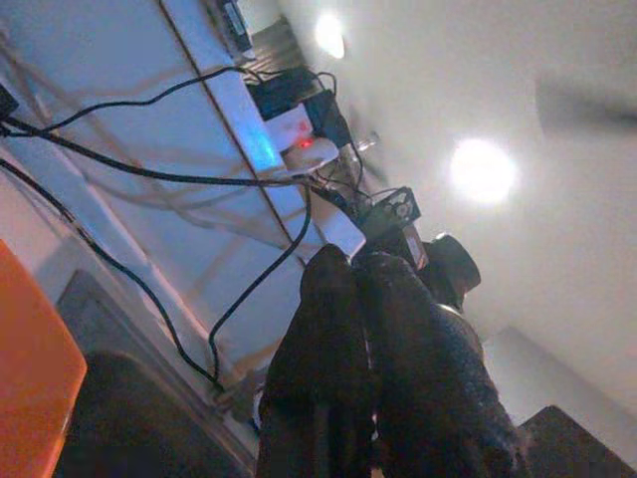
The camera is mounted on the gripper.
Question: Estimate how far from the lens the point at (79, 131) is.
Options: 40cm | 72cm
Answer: 40cm

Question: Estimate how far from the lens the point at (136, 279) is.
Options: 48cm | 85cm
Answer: 48cm

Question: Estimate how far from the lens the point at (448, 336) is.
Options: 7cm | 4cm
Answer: 7cm

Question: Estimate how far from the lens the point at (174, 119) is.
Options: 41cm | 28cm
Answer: 41cm

